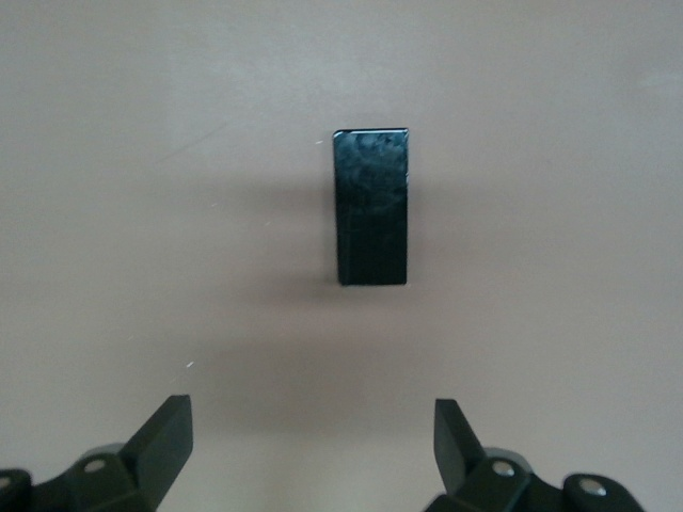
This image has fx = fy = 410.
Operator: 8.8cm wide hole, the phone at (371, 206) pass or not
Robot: Yes
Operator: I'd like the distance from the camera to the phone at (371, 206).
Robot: 40.4cm
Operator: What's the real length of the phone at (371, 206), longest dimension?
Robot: 15.4cm
